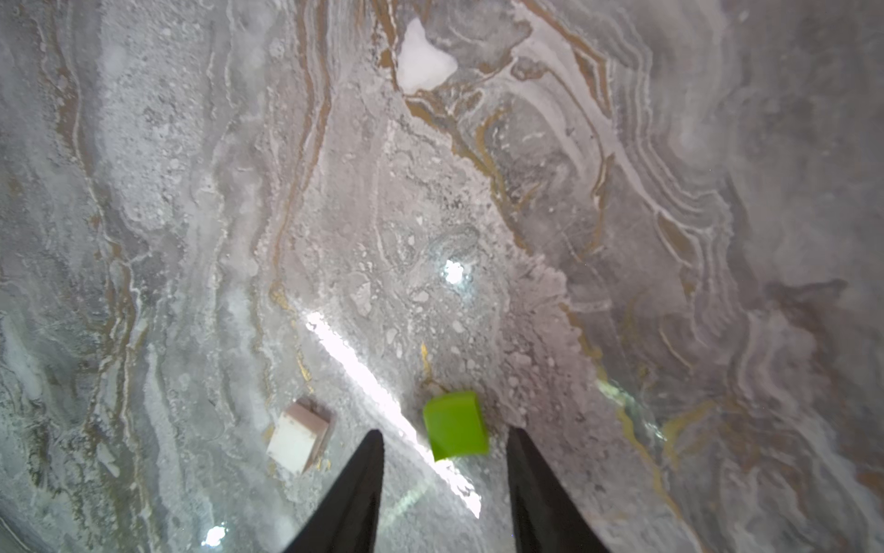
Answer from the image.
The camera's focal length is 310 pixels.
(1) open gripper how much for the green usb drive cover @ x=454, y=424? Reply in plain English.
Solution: The width of the green usb drive cover @ x=454, y=424 is 19 mm.
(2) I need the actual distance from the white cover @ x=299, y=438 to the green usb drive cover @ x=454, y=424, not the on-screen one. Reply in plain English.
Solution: Going straight from the white cover @ x=299, y=438 to the green usb drive cover @ x=454, y=424 covers 56 mm.
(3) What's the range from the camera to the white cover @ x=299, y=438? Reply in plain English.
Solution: In camera coordinates, the white cover @ x=299, y=438 has a depth of 110 mm.
